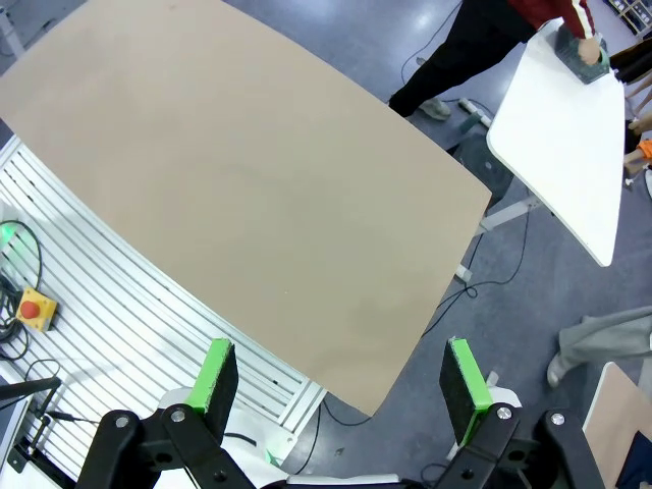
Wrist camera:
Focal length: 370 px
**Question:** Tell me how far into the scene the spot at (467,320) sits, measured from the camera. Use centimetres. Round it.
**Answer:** 175cm

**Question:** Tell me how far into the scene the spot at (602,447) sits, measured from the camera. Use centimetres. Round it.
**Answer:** 92cm

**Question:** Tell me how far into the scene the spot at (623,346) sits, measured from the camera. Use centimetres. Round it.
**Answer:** 134cm

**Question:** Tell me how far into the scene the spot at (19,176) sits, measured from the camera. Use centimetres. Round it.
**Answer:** 69cm

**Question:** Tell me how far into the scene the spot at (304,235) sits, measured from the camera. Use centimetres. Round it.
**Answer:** 70cm

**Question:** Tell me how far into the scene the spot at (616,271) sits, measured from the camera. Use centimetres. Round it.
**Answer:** 215cm

